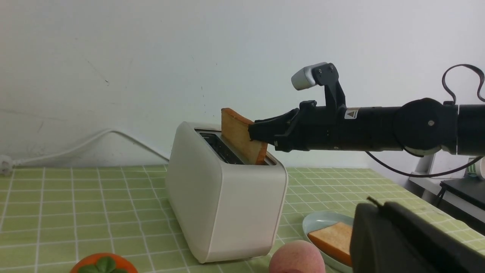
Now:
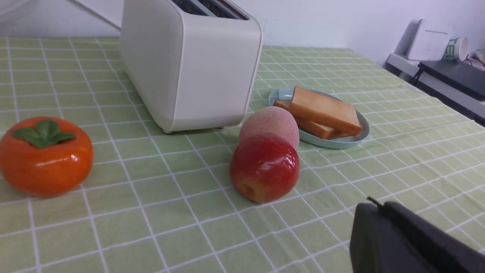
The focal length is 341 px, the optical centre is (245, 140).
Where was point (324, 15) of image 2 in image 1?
hidden
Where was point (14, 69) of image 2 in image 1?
[76, 200]
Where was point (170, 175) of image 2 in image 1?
out of view
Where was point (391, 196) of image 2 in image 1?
out of view
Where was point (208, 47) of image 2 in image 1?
[242, 189]
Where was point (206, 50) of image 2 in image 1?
[240, 192]
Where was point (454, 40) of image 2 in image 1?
[474, 159]
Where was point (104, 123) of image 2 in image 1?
[147, 252]
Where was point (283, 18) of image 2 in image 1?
hidden
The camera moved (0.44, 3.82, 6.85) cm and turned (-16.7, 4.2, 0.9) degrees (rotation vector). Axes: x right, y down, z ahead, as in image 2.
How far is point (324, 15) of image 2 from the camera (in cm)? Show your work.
In image 1: hidden, so can't triangulate
Depth ≈ 94.5 cm
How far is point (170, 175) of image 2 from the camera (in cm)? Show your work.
In image 1: out of view, so can't triangulate
Depth ≈ 38.4 cm
